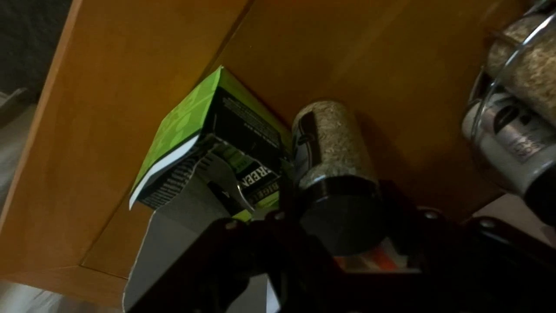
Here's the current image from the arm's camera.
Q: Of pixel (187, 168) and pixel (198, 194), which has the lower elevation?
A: pixel (198, 194)
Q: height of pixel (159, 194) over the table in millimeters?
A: about 86 mm
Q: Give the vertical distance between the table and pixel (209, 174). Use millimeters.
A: about 40 mm
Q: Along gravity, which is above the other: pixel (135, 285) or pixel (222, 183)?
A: pixel (135, 285)
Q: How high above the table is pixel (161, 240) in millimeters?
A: about 97 mm
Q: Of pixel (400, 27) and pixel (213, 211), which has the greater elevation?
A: pixel (213, 211)
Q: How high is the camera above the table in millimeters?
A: about 212 mm
